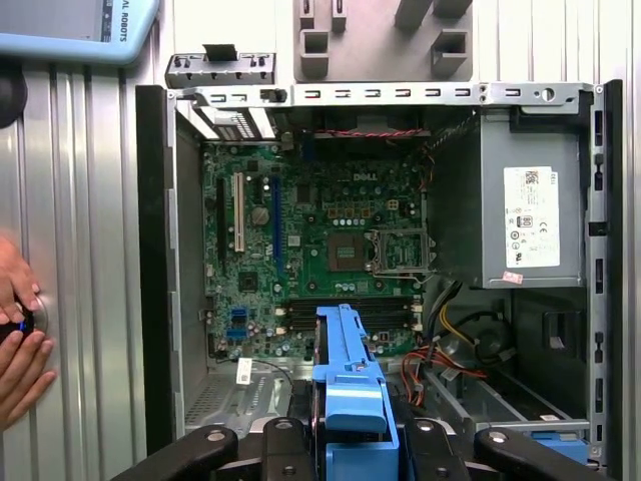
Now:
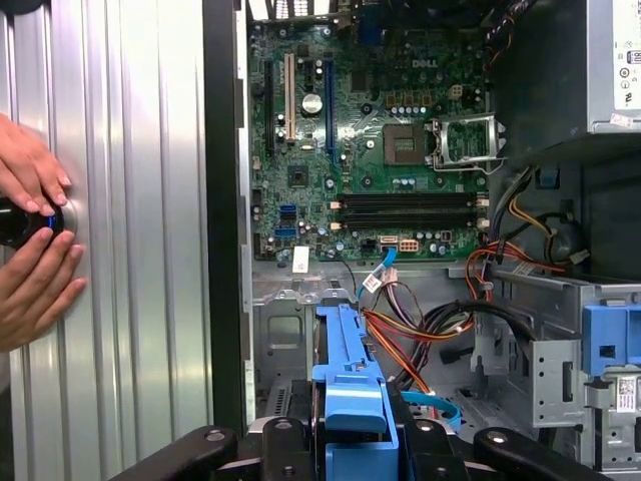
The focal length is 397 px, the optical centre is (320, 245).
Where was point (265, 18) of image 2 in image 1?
[217, 138]
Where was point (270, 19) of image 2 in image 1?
[221, 139]
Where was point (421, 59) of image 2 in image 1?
[361, 173]
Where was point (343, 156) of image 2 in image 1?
[289, 264]
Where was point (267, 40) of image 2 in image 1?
[220, 156]
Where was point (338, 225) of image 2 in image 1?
[283, 330]
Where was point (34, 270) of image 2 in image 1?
[6, 370]
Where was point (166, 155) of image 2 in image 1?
[128, 259]
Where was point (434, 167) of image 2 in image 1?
[373, 274]
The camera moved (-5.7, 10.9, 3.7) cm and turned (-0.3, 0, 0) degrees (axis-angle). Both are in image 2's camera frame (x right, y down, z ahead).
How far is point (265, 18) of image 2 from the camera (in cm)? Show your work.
Same point in image 1: (217, 138)
Lens distortion: small
Without the rotation = (217, 138) rotated by (0.3, 0, 0) degrees = (217, 136)
Parallax in y = 136 − 18 = 118 px
Pixels from centre = 136 − 245 = -109 px
Depth = (focal length × move down − pixels from centre × move ahead) ÷ parallax = (397 × 10.9 − (-109) × 3.7) ÷ 118 = (4327.3 − (-403.3)) ÷ 118 = 4730.6 ÷ 118 = 40.1 cm
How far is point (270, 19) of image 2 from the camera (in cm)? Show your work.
Same point in image 1: (221, 139)
Lens distortion: small
Without the rotation = (221, 139) rotated by (0.3, 0, 0) degrees = (221, 137)
Parallax in y = 137 − 19 = 118 px
Pixels from centre = 137 − 245 = -108 px
Depth = (focal length × move down − pixels from centre × move ahead) ÷ parallax = (397 × 10.9 − (-108) × 3.7) ÷ 118 = (4327.3 − (-399.6)) ÷ 118 = 4726.9 ÷ 118 = 40.1 cm
